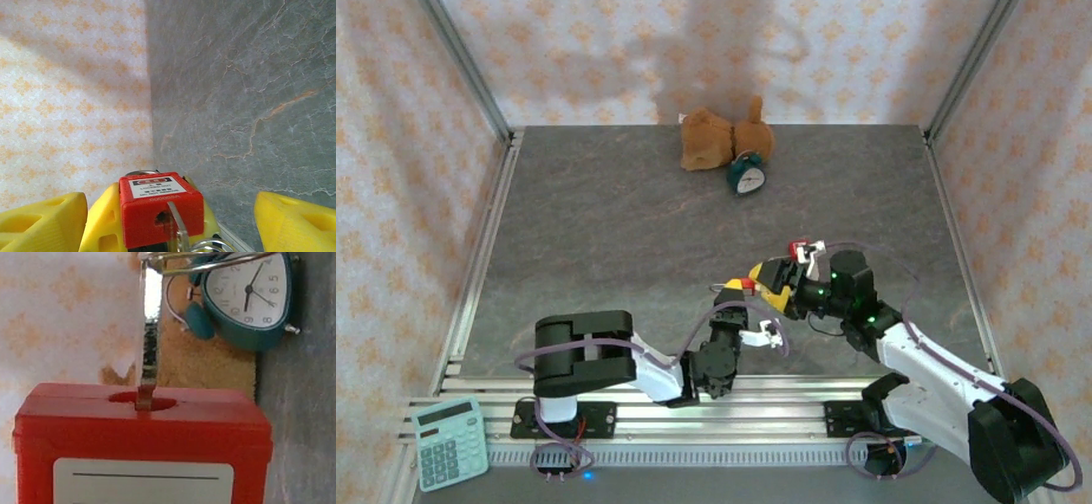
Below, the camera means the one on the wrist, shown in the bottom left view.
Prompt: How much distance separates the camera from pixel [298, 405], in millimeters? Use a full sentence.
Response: From the viewpoint of this photo, pixel [298, 405] is 410 mm away.

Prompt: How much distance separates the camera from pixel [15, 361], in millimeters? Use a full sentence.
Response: From the viewpoint of this photo, pixel [15, 361] is 652 mm away.

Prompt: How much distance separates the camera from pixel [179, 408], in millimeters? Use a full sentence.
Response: From the viewpoint of this photo, pixel [179, 408] is 78 mm away.

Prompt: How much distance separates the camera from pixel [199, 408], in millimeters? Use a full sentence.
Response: From the viewpoint of this photo, pixel [199, 408] is 78 mm away.

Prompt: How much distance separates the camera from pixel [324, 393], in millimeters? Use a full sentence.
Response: From the viewpoint of this photo, pixel [324, 393] is 364 mm away.

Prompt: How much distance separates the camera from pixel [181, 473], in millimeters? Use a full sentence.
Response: From the viewpoint of this photo, pixel [181, 473] is 72 mm away.

